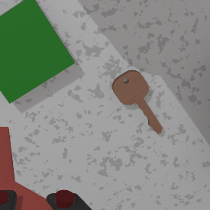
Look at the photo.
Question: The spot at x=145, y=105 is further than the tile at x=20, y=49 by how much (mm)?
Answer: 38

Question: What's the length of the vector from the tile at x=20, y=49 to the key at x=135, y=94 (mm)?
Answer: 88

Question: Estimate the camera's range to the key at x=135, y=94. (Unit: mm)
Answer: 286

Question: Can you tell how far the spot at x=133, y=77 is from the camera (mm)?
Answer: 280

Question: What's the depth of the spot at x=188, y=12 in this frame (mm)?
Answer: 275

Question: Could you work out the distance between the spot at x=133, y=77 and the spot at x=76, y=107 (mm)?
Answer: 45

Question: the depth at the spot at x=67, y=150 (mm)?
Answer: 296

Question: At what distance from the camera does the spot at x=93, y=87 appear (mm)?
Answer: 281

